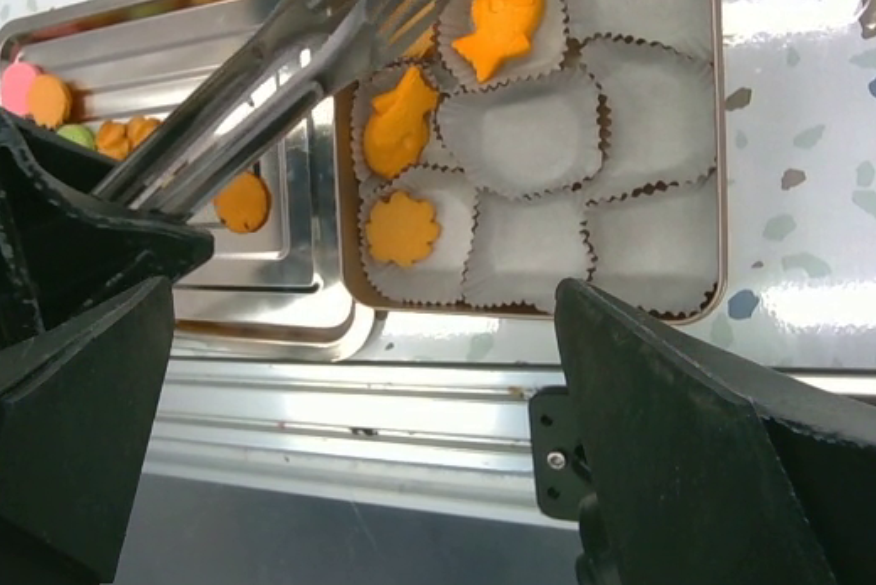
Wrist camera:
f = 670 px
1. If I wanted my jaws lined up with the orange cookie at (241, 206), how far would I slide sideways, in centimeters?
Left by 8.4 centimeters.
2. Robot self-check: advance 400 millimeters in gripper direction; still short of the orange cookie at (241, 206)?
No.
